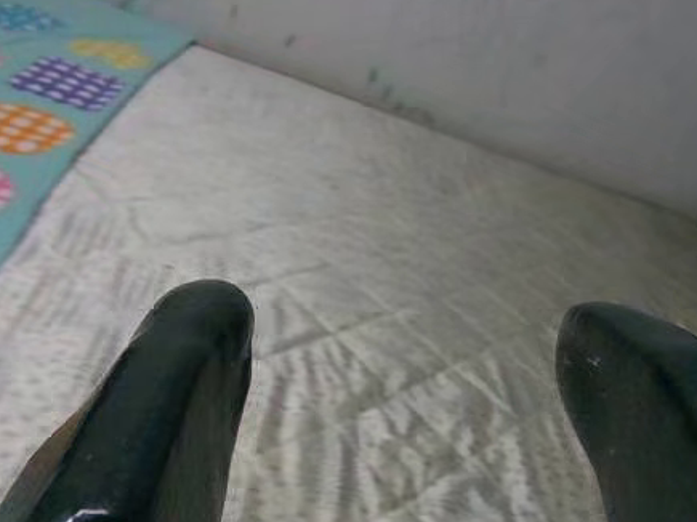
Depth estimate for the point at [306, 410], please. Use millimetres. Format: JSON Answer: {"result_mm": 580}
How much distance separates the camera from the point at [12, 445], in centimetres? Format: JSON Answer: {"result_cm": 45.8}
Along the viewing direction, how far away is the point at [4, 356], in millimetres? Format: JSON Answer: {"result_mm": 520}
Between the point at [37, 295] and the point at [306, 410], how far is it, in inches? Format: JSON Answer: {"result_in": 10.3}
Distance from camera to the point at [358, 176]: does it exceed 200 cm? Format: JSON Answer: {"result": false}
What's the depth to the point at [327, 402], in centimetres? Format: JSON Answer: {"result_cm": 59.6}
